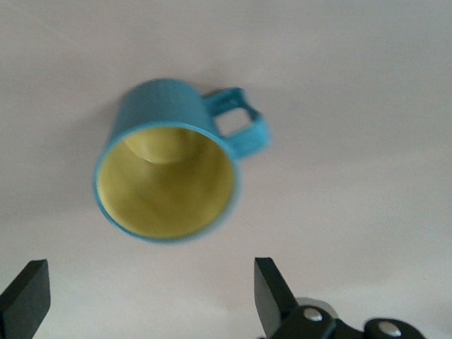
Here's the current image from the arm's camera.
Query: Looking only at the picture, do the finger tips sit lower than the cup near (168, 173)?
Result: yes
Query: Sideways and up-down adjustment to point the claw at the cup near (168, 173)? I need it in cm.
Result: 0.7 cm right, then 1.8 cm up
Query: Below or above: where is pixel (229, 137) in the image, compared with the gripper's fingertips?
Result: above
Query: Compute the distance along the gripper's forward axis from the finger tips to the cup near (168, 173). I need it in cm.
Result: around 11.4 cm
